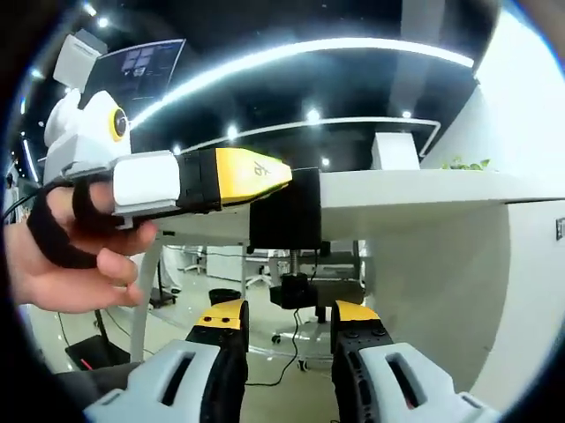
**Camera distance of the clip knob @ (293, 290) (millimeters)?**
roughly 131 mm

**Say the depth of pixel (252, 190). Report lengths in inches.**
roughly 3 in

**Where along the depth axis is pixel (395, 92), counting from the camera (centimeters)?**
roughly 220 cm

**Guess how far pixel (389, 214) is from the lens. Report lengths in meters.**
roughly 0.13 m

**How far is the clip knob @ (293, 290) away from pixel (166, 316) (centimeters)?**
roughly 167 cm

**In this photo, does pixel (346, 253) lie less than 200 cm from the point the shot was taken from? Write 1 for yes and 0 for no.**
1

